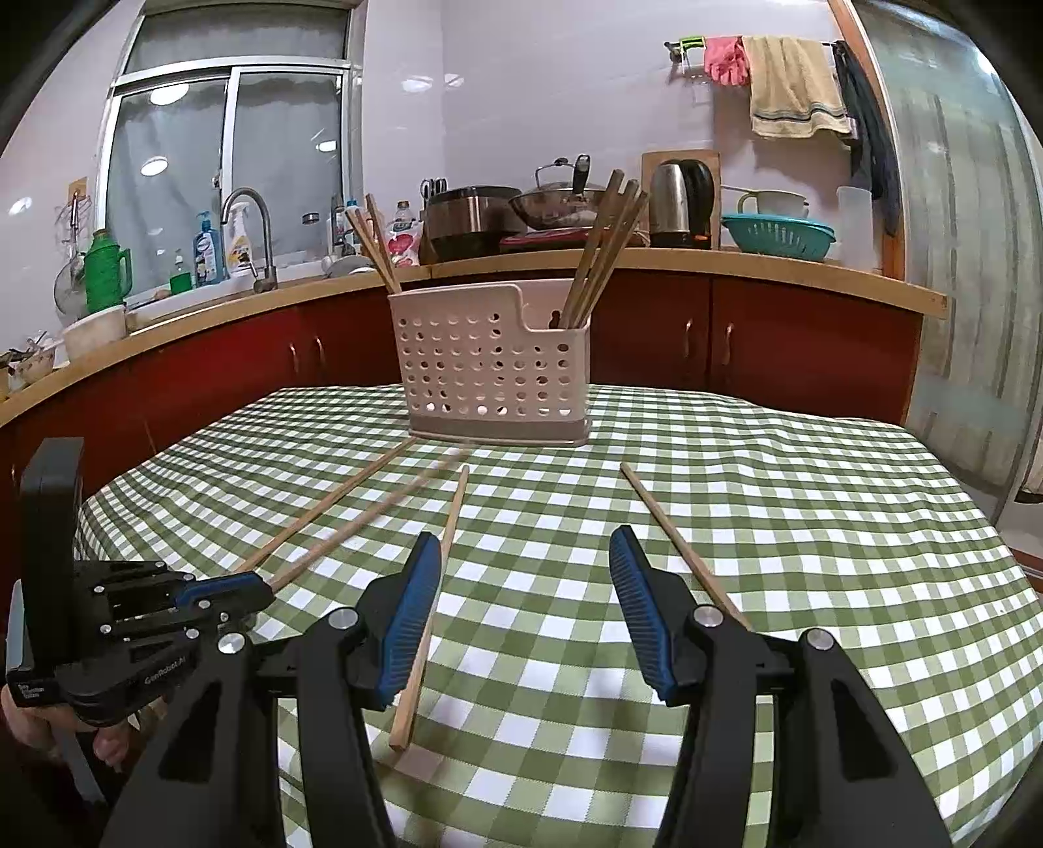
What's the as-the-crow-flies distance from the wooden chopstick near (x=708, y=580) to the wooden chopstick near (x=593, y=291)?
22.1 centimetres.
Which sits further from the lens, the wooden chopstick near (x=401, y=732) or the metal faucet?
The metal faucet.
